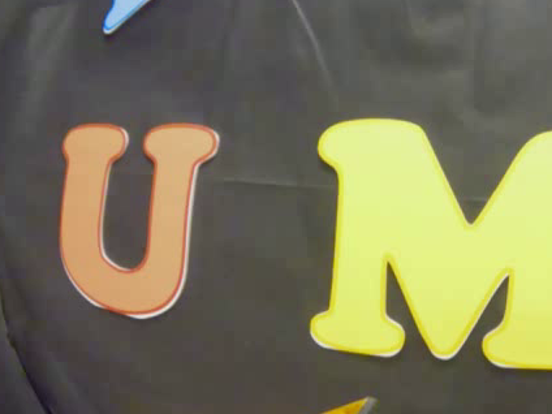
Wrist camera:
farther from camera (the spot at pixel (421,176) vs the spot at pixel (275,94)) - the spot at pixel (275,94)
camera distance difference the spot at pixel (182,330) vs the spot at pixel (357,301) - 0.101 m
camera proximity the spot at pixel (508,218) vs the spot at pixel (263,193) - the spot at pixel (508,218)
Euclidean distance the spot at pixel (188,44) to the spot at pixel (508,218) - 0.506 m
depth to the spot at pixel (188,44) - 0.563 m
